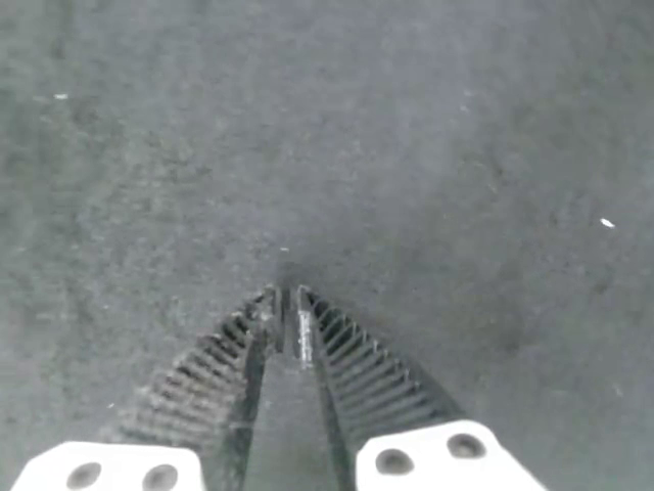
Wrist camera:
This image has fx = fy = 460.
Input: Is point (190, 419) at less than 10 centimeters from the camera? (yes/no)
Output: yes
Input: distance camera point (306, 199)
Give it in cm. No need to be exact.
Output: 12 centimeters
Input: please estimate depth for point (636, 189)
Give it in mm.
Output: 124 millimeters
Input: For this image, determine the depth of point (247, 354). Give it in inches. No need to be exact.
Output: 4 inches
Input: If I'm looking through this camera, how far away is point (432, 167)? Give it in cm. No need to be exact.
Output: 12 centimeters
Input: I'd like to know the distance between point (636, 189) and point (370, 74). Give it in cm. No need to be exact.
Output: 8 centimeters
